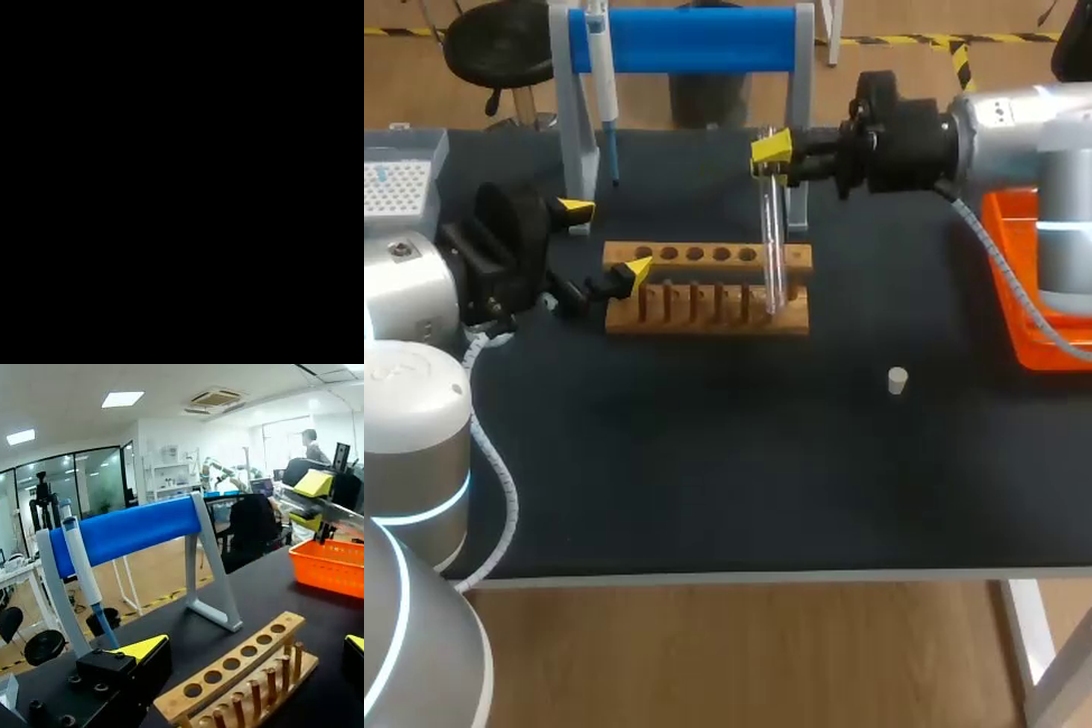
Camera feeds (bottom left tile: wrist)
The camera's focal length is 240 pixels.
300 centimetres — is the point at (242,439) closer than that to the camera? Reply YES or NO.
NO
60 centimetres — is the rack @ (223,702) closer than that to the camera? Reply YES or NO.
YES
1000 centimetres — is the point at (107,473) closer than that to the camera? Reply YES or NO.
YES
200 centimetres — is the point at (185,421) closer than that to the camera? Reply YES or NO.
NO
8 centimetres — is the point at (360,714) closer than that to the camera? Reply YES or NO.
NO
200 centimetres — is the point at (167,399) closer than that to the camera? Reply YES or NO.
NO
